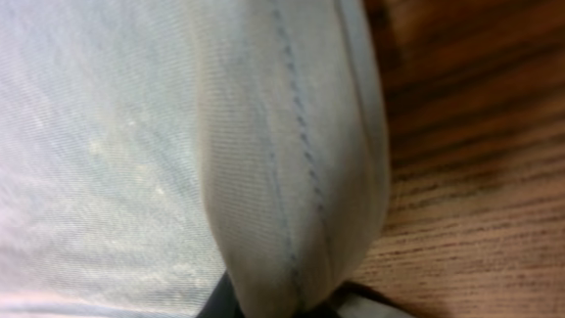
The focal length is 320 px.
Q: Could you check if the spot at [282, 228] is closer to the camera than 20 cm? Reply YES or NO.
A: YES
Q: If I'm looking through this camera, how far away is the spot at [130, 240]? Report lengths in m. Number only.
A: 0.111
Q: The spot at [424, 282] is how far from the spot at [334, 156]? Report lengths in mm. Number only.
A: 48
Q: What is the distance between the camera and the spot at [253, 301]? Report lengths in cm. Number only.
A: 6.4
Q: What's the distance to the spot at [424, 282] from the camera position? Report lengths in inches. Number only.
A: 3.5
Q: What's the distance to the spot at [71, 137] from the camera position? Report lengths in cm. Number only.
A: 9.5
